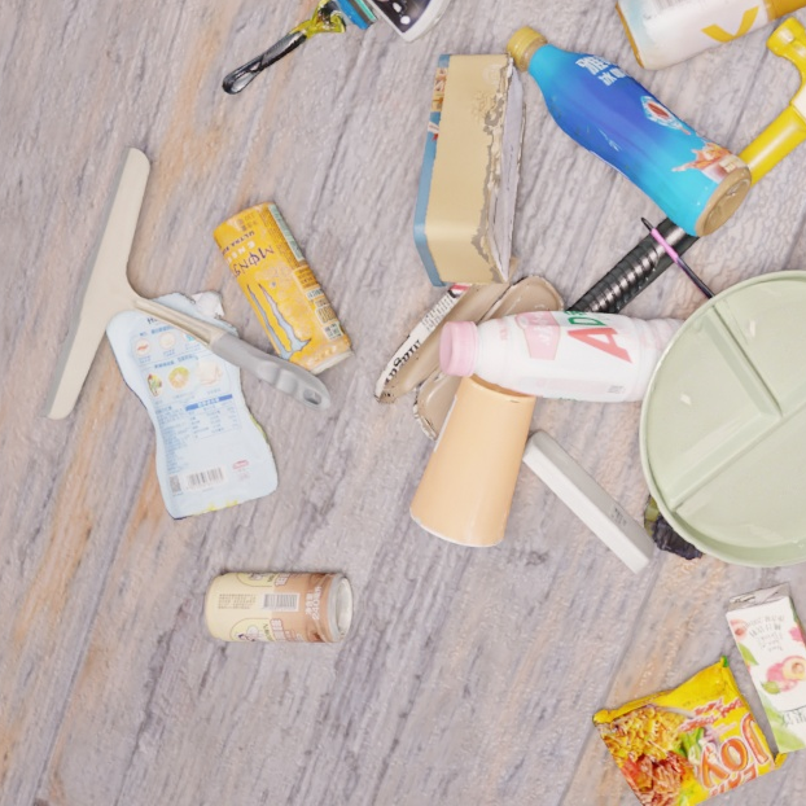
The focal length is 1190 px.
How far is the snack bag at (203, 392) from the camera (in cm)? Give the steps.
Edge pixels: (158, 297), (229, 507)
Physical size across the line of sight ~ 19.1 cm
Apparent size = sqrt((229 - 158)**2 + (507 - 297)**2) = 222 px
Depth = focal length * physical size / apparent size = 1190 * 19.1 / 222 = 102.4 cm
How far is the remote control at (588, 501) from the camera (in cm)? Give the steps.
Edge pixels: (528, 439), (650, 563)
Physical size across the line of sight ~ 14.0 cm
Apparent size = sqrt((650 - 528)**2 + (563 - 439)**2) = 174 px
Depth = focal length * physical size / apparent size = 1190 * 14.0 / 174 = 95.7 cm
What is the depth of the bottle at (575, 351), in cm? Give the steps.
Edge pixels: (440, 345), (659, 360)
Physical size across the line of sight ~ 16.6 cm
Apparent size = sqrt((659 - 440)**2 + (360 - 345)**2) = 220 px
Depth = focal length * physical size / apparent size = 1190 * 16.6 / 220 = 89.8 cm
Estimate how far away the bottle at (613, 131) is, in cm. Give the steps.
Edge pixels: (509, 39), (735, 211)
Physical size across the line of sight ~ 21.4 cm
Apparent size = sqrt((735 - 509)**2 + (211 - 39)**2) = 284 px
Depth = focal length * physical size / apparent size = 1190 * 21.4 / 284 = 89.7 cm
